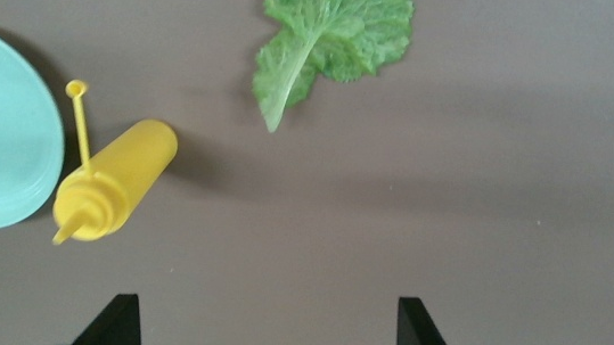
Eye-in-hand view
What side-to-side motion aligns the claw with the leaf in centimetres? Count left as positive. -4.5
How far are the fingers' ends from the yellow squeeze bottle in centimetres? 16.5
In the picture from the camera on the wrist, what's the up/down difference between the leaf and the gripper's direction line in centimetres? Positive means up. 15.5
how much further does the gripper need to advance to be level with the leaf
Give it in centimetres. 21.6
